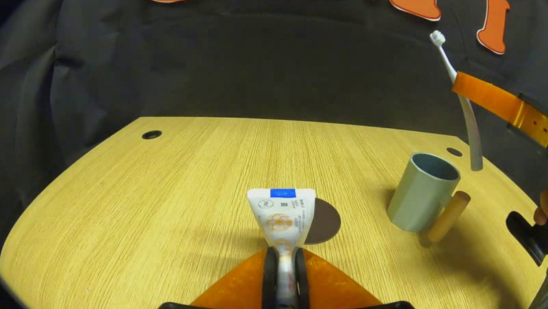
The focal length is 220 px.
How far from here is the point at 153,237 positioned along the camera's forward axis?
25.2cm

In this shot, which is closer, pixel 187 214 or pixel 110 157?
pixel 187 214

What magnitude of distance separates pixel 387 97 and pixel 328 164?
337 mm

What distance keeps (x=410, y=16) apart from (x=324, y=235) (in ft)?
2.08

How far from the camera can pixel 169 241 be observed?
25.0 cm

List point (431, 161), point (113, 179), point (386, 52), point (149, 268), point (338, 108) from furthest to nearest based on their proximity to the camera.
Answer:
1. point (338, 108)
2. point (386, 52)
3. point (113, 179)
4. point (431, 161)
5. point (149, 268)

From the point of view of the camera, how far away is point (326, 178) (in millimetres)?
395

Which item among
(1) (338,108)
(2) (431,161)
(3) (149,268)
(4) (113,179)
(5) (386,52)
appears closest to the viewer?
(3) (149,268)

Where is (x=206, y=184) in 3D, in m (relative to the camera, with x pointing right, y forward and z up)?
(-0.116, 0.364, -0.058)

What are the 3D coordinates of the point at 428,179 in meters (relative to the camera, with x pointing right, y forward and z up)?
(0.190, 0.220, -0.033)

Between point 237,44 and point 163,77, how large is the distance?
243 millimetres

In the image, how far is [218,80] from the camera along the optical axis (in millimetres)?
564

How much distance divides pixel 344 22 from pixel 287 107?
31.6cm

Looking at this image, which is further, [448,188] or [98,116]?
[98,116]

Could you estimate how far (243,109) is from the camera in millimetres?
625

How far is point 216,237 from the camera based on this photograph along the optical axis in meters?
0.27

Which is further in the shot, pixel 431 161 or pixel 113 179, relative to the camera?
pixel 113 179

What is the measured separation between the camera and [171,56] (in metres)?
0.51

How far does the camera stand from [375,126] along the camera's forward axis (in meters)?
0.63

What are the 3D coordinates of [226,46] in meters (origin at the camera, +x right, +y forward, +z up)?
(-0.125, 0.496, 0.315)

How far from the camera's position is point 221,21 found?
0.45m

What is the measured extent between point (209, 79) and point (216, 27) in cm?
16.6

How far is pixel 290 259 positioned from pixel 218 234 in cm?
18.1
